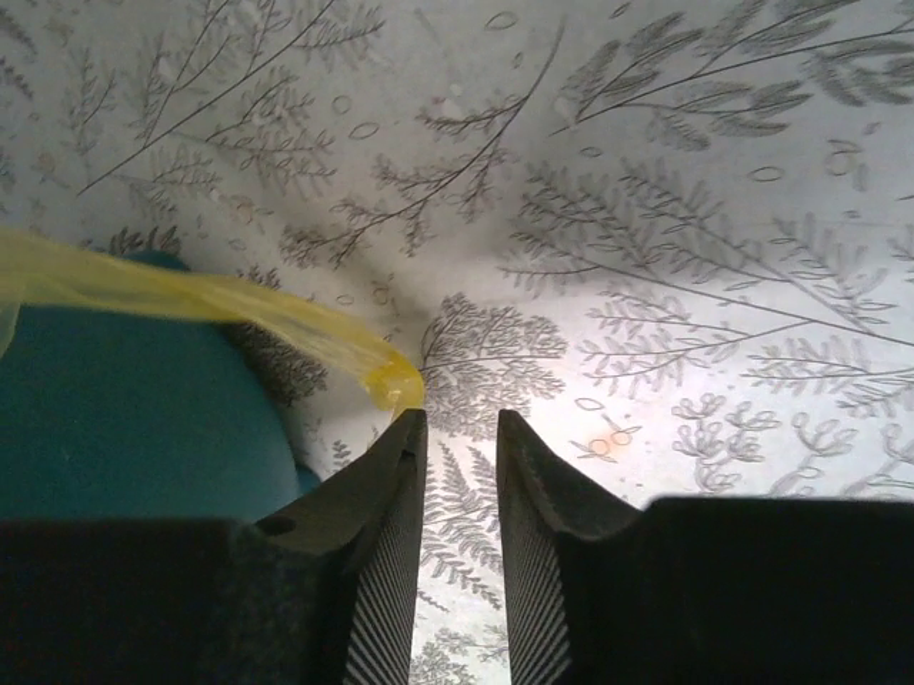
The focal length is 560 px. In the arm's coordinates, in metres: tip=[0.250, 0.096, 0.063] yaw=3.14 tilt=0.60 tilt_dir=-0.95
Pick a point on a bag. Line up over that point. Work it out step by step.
Bag: at (389, 383)
Going straight down, the gripper lands at: (517, 345)
Offset right in the picture ≈ -0.048 m
Offset up in the picture ≈ -0.019 m
Picture right, in the arm's axes = (cos(yaw), sin(yaw)) = (cos(3.14), sin(3.14)) = (-1.000, 0.002)
Picture up, in the arm's axes = (-sin(yaw), cos(yaw)) = (-0.002, -1.000)
Move = offset right × picture right + offset up × picture up = -0.048 × (-1.000, 0.002) + (-0.019) × (-0.002, -1.000) = (0.048, 0.019) m
New position = tip + move = (0.250, 0.096) + (0.048, 0.019) = (0.298, 0.115) m
Length of the move = √(0.048² + 0.019²) = 0.052 m
Lined up to begin with (within 0.02 m)? 0.052 ≥ 0.02, so no
